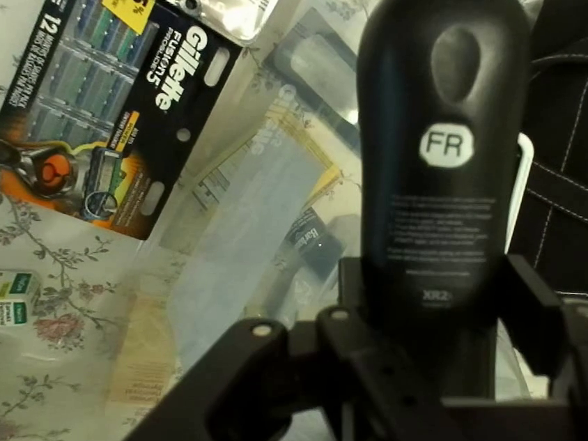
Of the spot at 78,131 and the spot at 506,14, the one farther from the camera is the spot at 78,131.
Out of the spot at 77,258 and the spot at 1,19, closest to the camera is the spot at 1,19.
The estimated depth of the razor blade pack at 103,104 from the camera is 404 mm.
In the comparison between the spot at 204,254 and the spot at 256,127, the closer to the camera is the spot at 204,254.
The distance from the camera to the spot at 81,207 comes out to 430 mm.
